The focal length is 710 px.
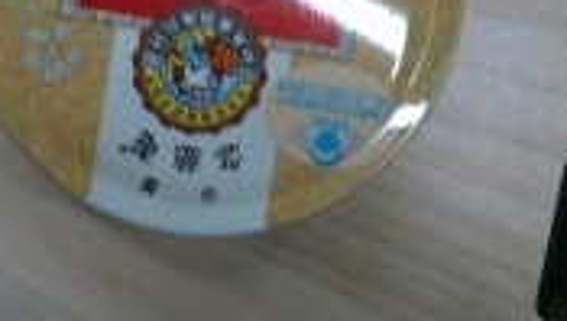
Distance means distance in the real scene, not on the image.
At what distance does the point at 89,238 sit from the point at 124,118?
0.033 m

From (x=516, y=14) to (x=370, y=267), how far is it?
50 mm

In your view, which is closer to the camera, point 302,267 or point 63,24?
point 63,24

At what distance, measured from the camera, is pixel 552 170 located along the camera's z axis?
0.134 metres

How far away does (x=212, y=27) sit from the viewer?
97mm

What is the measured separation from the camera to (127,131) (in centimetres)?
9.5

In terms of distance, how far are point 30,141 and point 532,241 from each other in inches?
3.49

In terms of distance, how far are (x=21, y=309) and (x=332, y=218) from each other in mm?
56

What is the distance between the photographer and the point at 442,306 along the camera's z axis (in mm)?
132

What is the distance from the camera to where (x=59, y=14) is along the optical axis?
92 millimetres

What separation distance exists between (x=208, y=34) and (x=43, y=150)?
0.092 feet

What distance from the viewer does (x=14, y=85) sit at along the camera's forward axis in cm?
9.2

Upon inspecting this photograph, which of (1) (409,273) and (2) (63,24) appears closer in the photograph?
(2) (63,24)

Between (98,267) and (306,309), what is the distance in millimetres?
37

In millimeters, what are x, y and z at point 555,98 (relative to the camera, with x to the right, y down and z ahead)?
(46, -11, 133)

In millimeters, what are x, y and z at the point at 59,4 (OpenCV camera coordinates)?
(-30, -21, 92)

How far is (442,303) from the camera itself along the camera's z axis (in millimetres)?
132

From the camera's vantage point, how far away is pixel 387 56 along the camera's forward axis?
0.102 m

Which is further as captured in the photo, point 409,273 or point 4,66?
point 409,273

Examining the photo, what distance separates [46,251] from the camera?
4.62 inches

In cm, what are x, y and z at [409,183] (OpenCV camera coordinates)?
(2.1, 0.4, 12.9)
